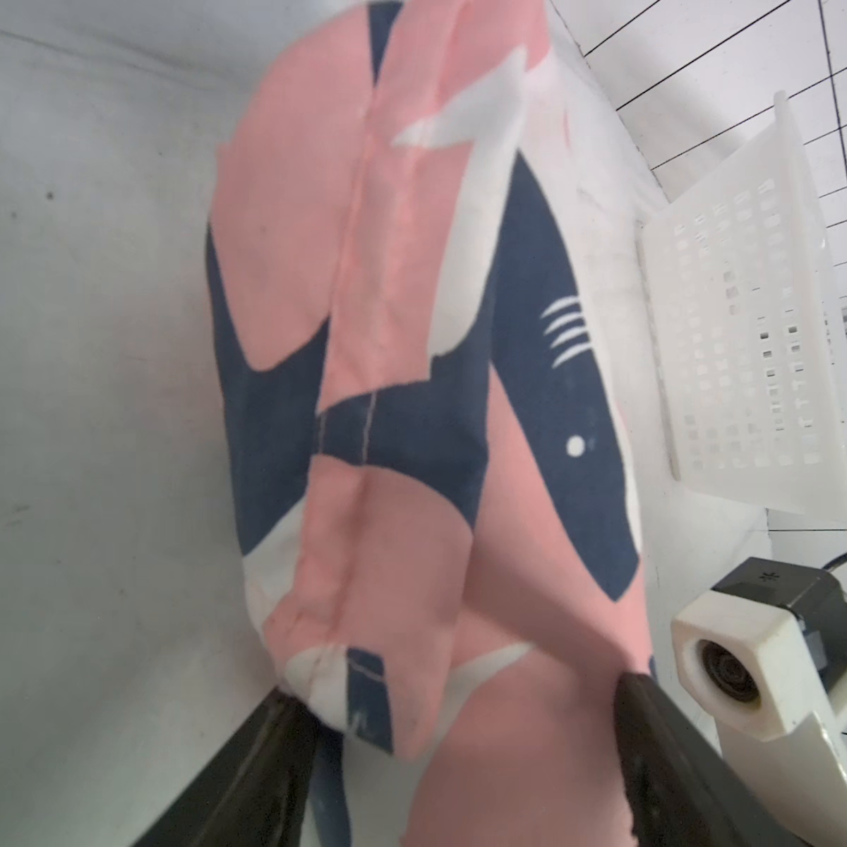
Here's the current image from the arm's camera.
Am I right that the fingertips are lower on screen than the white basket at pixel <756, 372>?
Yes.
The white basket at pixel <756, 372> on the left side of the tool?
No
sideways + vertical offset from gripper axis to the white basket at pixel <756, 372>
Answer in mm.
Aligning the claw with the white basket at pixel <756, 372> in the end effector's frame takes 251 mm right and 48 mm down.
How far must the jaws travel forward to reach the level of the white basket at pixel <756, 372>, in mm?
The white basket at pixel <756, 372> lies ahead of the gripper tips, along the gripper axis, by 287 mm.
